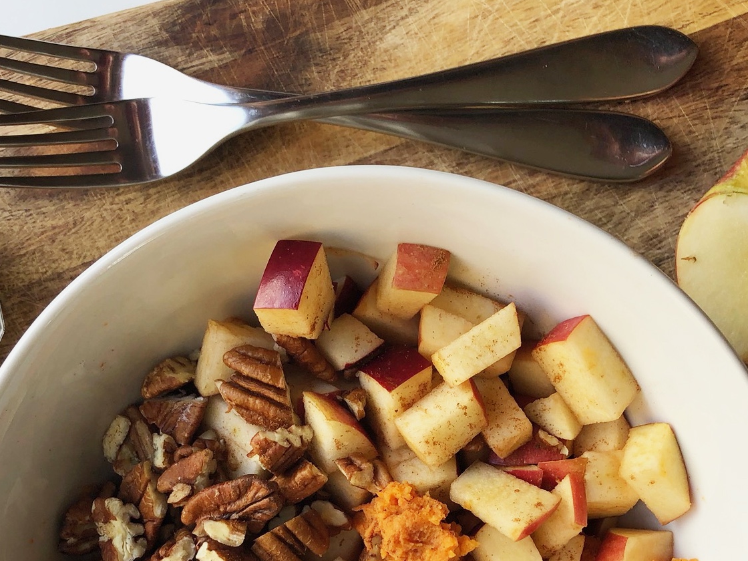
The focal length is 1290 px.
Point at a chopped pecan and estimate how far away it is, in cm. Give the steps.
Position in the image: (235, 502)
Edges: (183, 508), (280, 495)
Size in pixels = sqrt((280 - 183)^2 + (508 - 495)^2) = 98 px
Physical size: about 2.2 cm
Distance from the camera = focal length * physical size / size in pixels = 1290 * 2.2 / 98 = 29.0 cm
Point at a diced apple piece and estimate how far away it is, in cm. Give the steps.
Position in the image: (586, 370)
Edges: (555, 328), (618, 415)
Size in pixels = sqrt((618 - 555)^2 + (415 - 328)^2) = 107 px
Physical size: about 2.4 cm
Distance from the camera = focal length * physical size / size in pixels = 1290 * 2.4 / 107 = 28.9 cm
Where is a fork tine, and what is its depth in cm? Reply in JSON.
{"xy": [23, 43], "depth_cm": 32.4}
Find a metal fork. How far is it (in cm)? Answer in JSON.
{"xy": [439, 89], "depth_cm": 32.8}
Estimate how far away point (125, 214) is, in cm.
33.6
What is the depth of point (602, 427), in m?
0.303
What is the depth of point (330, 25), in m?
0.335
